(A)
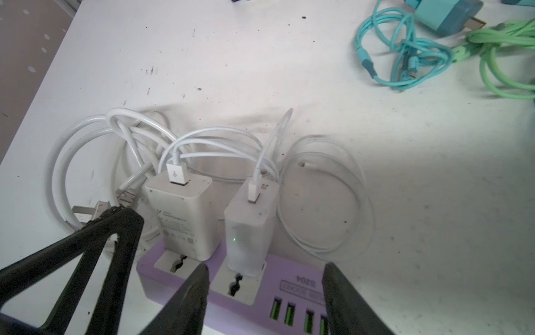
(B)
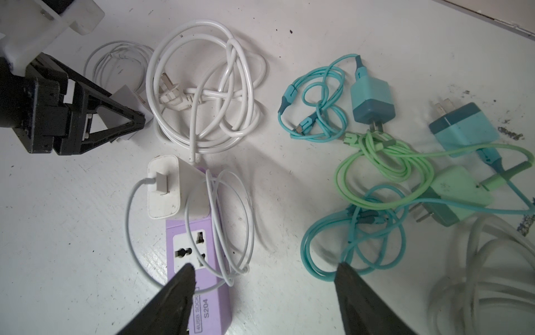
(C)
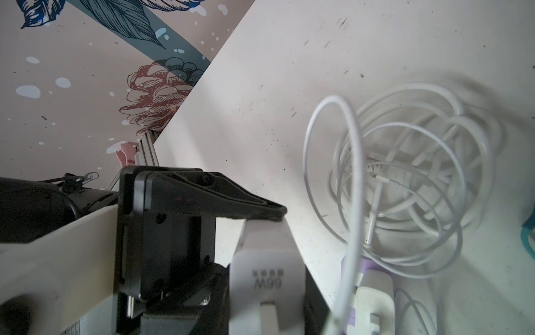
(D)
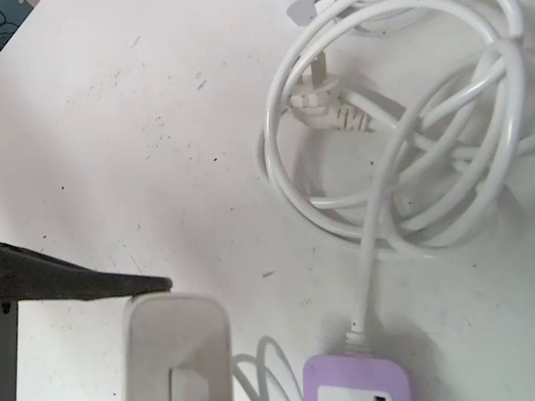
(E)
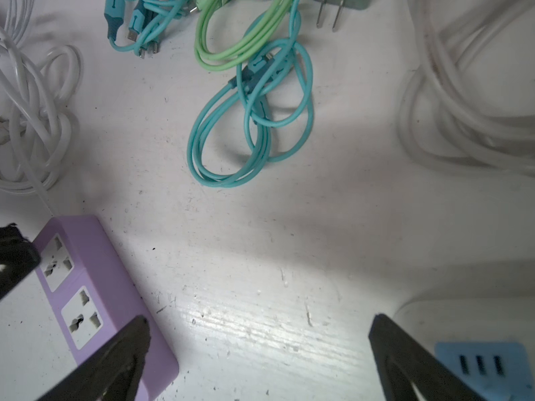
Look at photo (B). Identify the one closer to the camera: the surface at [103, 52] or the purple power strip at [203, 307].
The purple power strip at [203, 307].
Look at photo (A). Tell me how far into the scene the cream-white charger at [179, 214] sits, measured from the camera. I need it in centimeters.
About 13.2 cm.
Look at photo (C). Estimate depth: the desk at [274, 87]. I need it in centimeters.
About 34.8 cm.
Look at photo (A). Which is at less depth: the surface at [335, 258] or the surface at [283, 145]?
The surface at [335, 258].
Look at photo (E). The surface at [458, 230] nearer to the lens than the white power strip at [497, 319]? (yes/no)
No.
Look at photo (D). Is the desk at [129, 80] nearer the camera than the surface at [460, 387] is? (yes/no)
No.
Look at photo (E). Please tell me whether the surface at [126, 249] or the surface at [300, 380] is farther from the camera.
The surface at [126, 249].
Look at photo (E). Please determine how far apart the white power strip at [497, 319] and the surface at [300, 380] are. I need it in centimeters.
About 11.4 cm.
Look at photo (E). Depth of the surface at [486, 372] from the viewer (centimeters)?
About 10.3 cm.
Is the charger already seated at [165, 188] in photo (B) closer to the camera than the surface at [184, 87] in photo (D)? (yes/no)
Yes.
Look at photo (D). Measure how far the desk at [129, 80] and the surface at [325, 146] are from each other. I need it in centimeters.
About 19.6 cm.
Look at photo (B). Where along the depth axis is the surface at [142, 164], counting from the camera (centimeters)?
About 25.0 cm.
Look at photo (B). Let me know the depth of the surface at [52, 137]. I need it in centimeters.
About 17.4 cm.
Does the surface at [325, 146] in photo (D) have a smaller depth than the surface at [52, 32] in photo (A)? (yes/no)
Yes.
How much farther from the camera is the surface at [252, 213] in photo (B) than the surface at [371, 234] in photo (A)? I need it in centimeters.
5.3 cm.
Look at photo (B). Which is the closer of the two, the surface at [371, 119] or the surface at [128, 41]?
The surface at [371, 119].
